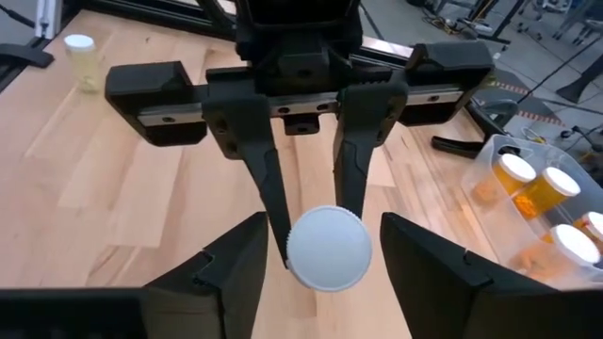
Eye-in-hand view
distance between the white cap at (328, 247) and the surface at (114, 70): 124 millimeters.
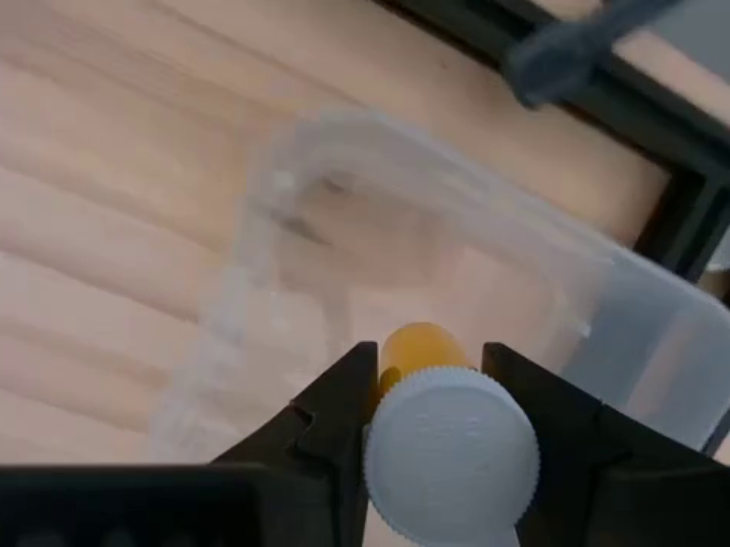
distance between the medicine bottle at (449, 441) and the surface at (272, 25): 157 millimeters.
